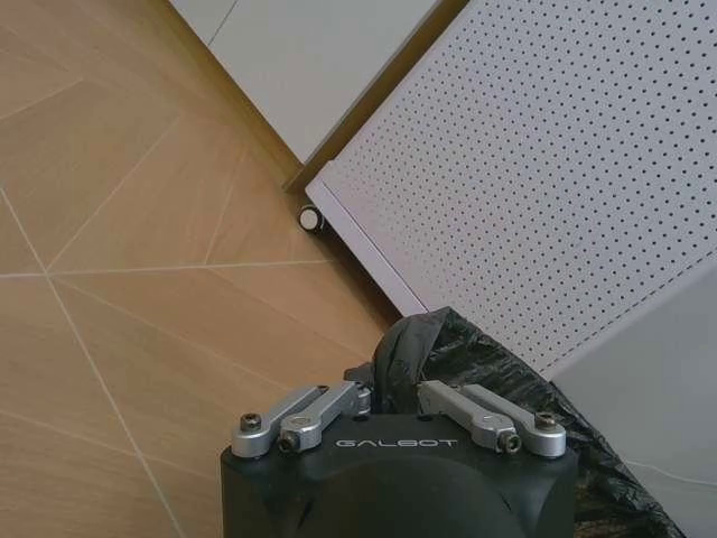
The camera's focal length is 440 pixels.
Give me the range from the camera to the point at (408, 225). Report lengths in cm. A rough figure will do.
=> 81 centimetres
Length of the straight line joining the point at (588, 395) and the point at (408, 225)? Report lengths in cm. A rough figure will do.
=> 71 centimetres
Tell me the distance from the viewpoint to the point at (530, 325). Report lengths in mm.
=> 722 millimetres
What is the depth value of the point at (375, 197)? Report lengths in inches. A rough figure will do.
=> 33 inches
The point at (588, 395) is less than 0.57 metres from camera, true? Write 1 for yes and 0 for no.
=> 0
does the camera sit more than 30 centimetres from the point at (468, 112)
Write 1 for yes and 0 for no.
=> 1
